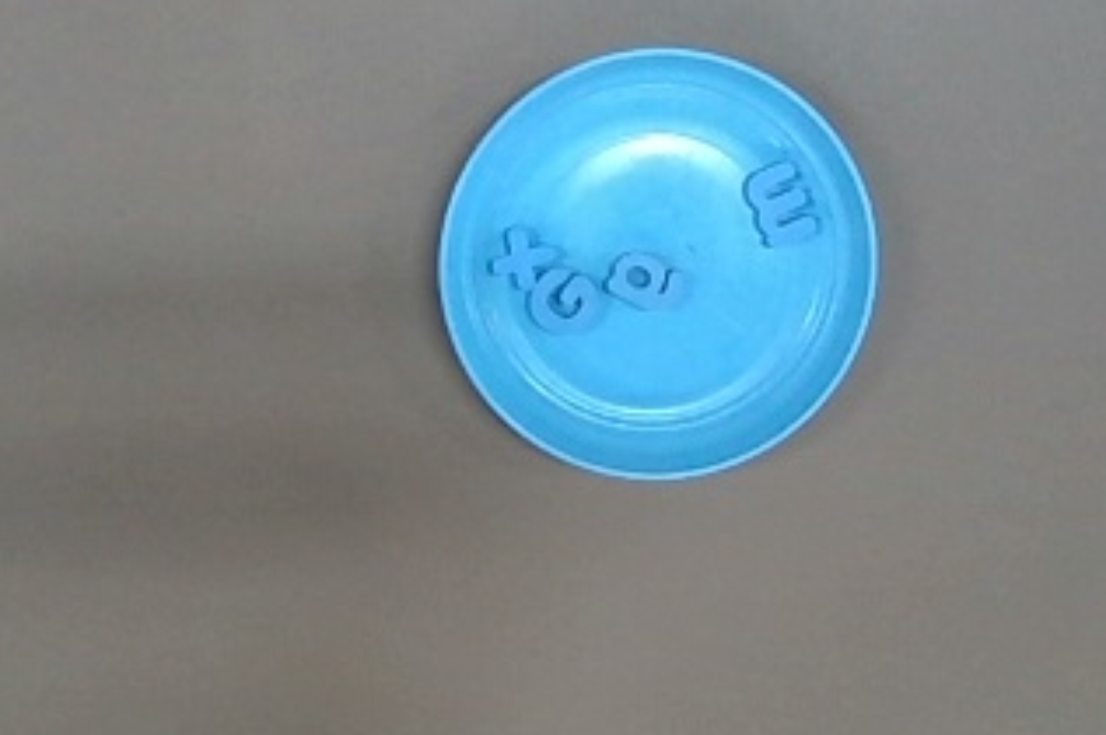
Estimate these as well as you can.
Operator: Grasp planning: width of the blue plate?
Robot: Around 19.8 cm.
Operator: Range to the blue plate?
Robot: Around 62.7 cm.
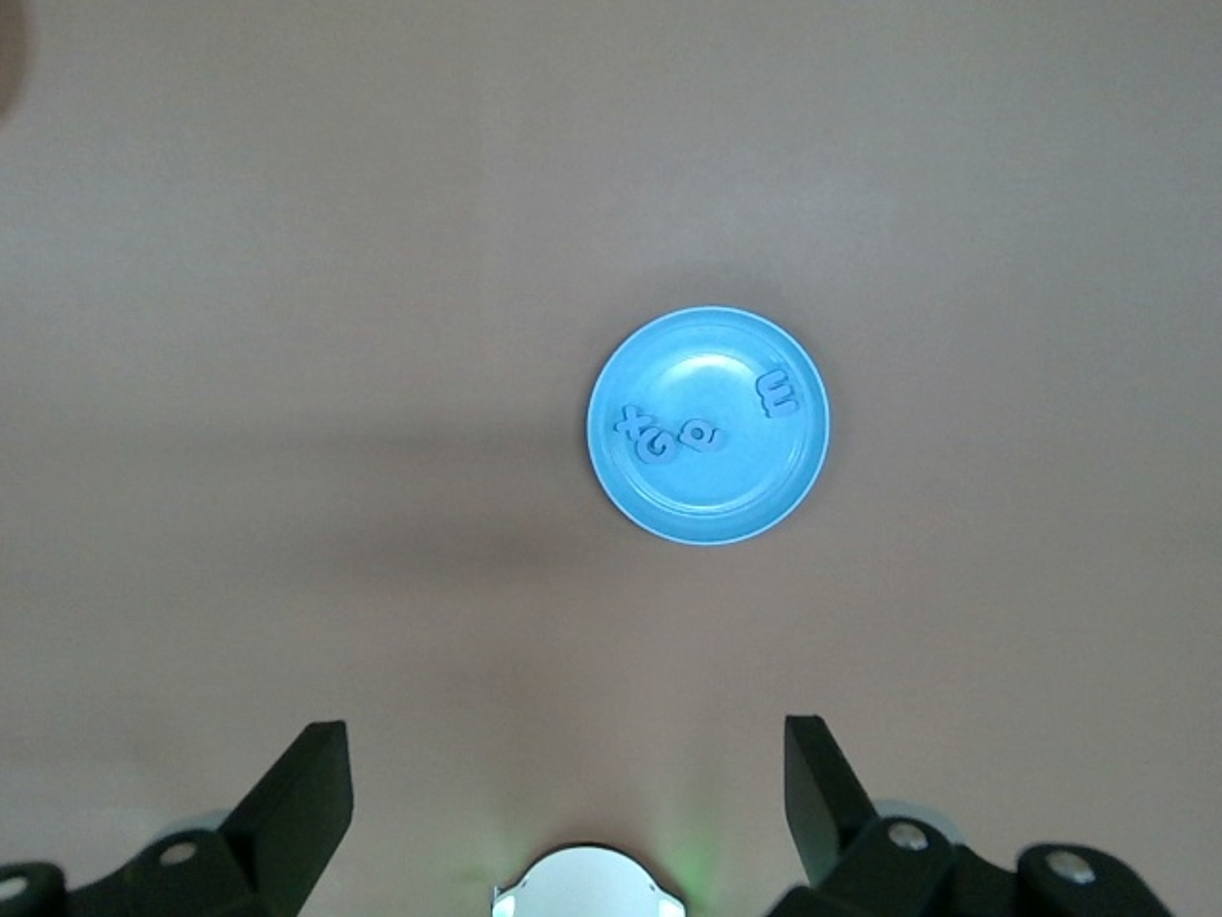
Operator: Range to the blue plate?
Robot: Around 62.1 cm.
